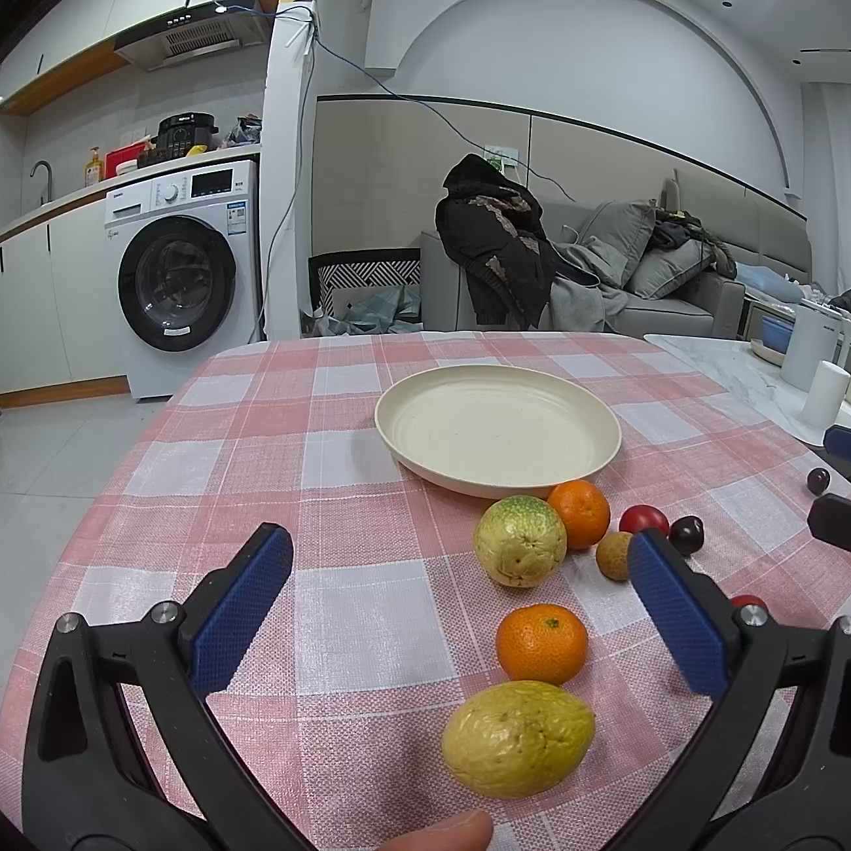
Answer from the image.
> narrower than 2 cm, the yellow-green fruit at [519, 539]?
No
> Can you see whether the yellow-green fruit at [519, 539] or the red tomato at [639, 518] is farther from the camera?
red tomato
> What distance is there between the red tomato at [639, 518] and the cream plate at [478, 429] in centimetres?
18.5
